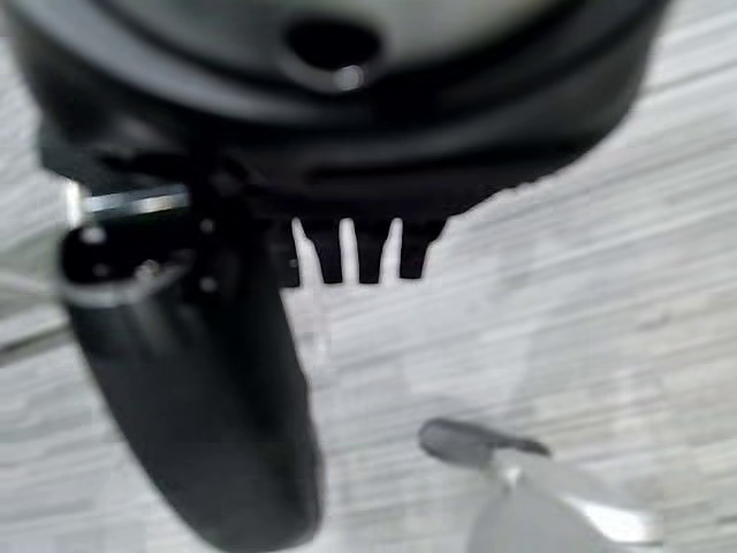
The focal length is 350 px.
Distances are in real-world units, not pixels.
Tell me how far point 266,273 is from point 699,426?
0.651 metres

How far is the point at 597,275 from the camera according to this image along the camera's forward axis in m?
0.520

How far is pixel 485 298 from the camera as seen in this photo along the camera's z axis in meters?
0.564

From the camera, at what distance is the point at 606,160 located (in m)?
0.530

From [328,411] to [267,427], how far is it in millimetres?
609

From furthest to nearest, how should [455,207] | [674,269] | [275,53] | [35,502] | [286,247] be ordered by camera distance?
[35,502] > [674,269] > [286,247] > [455,207] > [275,53]

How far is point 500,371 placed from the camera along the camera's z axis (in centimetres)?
54.8

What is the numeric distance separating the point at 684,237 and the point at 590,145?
23.04 inches

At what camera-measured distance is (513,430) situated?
0.538 meters

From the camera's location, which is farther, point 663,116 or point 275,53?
point 663,116

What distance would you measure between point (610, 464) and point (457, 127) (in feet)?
2.042

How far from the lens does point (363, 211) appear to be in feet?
0.240

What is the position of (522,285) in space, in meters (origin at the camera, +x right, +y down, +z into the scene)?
(0.245, -0.005, 0.549)

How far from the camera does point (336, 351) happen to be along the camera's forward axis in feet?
2.102

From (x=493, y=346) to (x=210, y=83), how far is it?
567 mm

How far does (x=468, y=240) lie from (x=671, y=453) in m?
0.412

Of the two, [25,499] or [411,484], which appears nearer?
[411,484]

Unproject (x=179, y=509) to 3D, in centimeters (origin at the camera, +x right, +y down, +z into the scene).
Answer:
(-3.9, 4.6, 7.3)

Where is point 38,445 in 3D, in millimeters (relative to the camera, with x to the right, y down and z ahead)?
(-809, 387, 849)

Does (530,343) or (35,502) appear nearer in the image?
(530,343)

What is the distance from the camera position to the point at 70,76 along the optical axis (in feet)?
0.149

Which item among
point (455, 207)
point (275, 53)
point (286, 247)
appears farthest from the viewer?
point (286, 247)

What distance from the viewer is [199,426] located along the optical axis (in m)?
0.061
